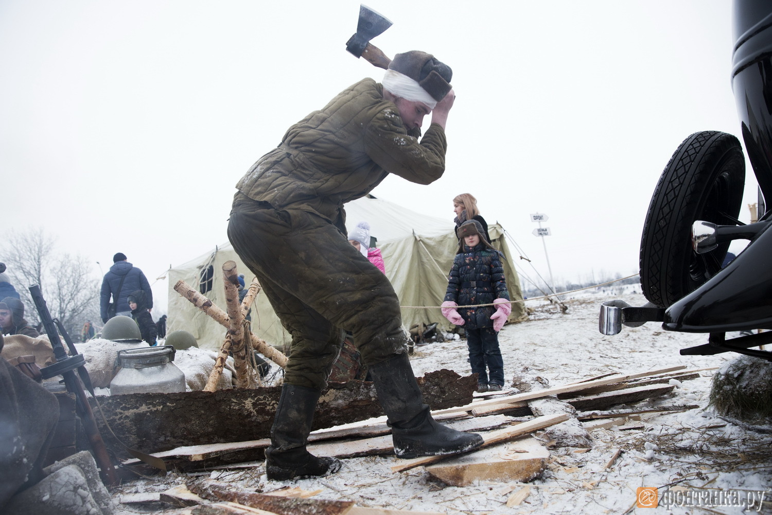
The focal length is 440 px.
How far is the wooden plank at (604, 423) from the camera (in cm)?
257.2
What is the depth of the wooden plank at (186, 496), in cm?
201.2
